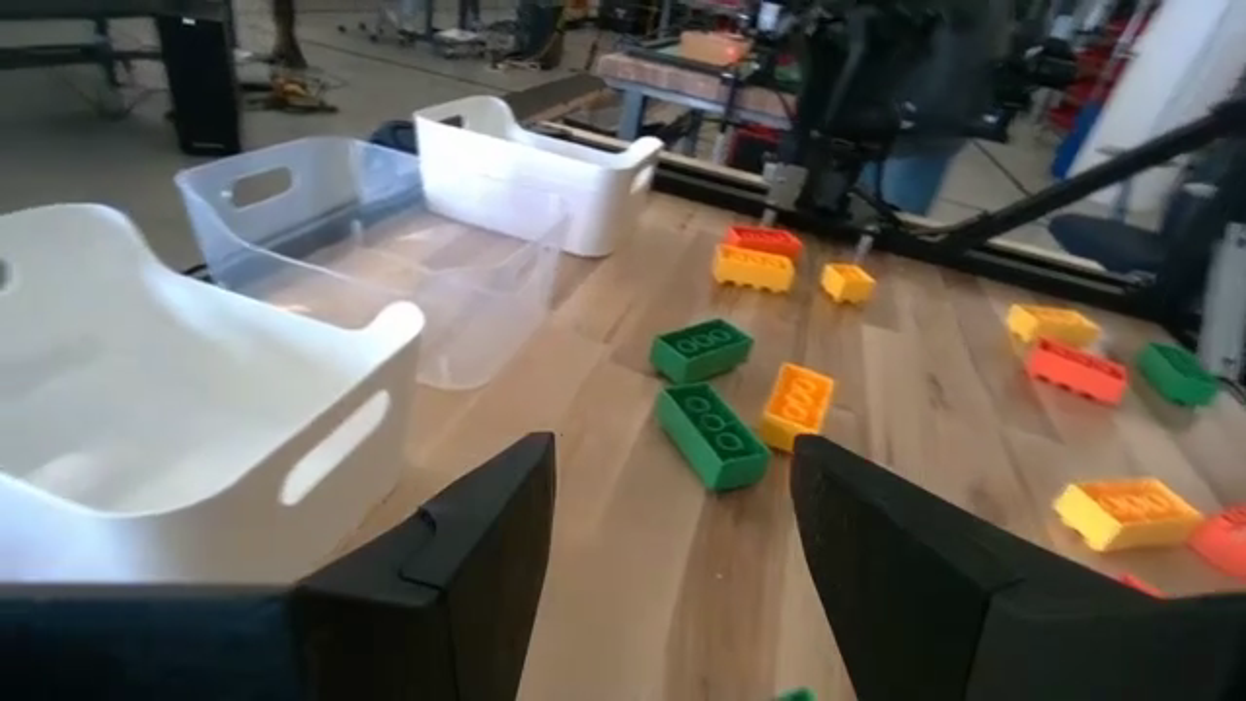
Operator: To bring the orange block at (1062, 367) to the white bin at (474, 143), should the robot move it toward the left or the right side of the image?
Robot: Left
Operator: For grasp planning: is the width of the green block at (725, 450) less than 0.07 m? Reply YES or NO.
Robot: YES
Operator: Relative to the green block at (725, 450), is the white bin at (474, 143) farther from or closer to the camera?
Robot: Farther
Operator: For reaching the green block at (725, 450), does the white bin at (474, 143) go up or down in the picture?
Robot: Down
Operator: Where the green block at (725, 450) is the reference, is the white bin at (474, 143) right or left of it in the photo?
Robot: Left
